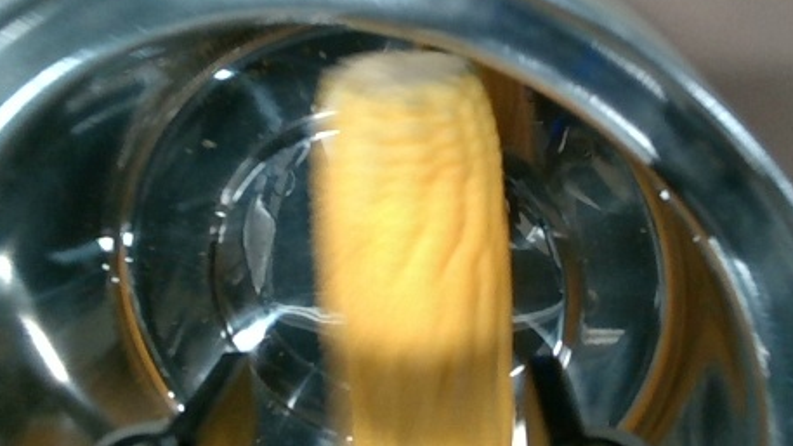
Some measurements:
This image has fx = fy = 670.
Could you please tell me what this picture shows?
A yellow corn cob is held upright over a shiny, reflective round metal container, with dark gripper tips visible at the bottom edge.
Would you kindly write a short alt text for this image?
A blurry close-up of a yellow corn cob above a reflective metal bowl.
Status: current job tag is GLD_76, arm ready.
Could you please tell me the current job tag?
It is GLD_76.
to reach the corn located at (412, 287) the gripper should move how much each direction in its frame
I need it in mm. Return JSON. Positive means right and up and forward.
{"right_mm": 5, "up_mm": 26, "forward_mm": -1}
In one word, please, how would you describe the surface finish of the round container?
Shiny
